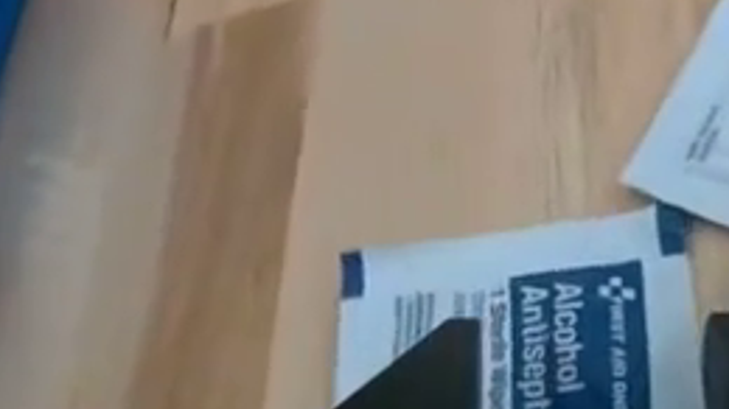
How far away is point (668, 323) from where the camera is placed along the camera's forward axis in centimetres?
12.5

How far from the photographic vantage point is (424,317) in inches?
5.72

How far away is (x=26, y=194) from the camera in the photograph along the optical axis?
215 mm

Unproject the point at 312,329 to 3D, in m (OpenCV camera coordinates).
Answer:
(-0.008, 0.021, 0.158)

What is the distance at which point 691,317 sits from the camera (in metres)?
0.124

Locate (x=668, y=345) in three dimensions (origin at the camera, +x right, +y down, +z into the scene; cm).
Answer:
(4.3, 2.0, 12.4)

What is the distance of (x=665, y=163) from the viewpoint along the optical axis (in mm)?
137

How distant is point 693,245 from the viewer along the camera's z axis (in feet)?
0.422

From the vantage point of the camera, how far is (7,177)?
221 millimetres

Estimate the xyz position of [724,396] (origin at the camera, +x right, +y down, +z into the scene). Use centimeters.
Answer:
(3.9, 2.1, 9.3)

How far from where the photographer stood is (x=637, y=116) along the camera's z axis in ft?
0.474

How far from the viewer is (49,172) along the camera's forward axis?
0.702ft
